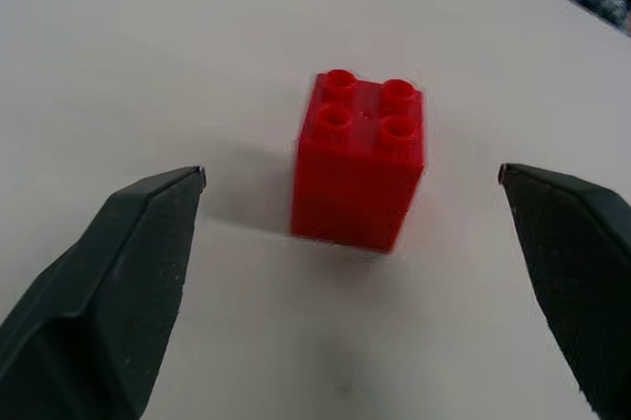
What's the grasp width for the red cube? 3.1 centimeters.
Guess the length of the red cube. 4.9 centimeters.
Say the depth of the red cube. 10.7 centimeters.
